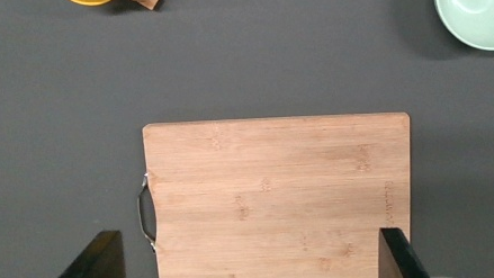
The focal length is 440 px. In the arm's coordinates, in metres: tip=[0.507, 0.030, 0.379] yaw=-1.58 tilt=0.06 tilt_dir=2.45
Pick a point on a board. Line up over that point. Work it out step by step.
Board: pixel (277, 202)
Going straight down, the gripper lands at: (283, 101)
Error right in the picture ≈ -0.010 m
Error up in the picture ≈ -0.126 m
Picture right, in the arm's axes = (cos(yaw), sin(yaw)) = (cos(-1.58), sin(-1.58)) = (-0.009, -1.000)
Picture up, in the arm's axes = (-sin(yaw), cos(yaw)) = (1.000, -0.009)
Move = error right × picture right + error up × picture up = -0.010 × (-0.009, -1.000) + (-0.126) × (1.000, -0.009) = (-0.126, 0.011) m
New position = tip + move = (0.507, 0.030) + (-0.126, 0.011) = (0.381, 0.041) m
Distance to move = √((-0.126)² + 0.011²) = 0.126 m
Lined up to begin with (within 0.02 m)? 0.126 ≥ 0.02, so no
